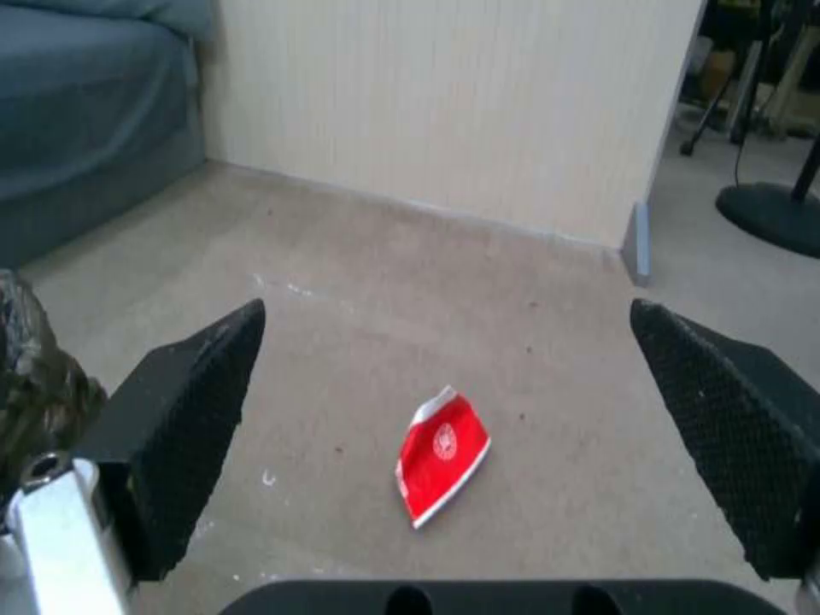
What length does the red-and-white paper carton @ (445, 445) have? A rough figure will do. about 14 centimeters
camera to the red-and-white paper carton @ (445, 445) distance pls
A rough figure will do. about 57 centimeters
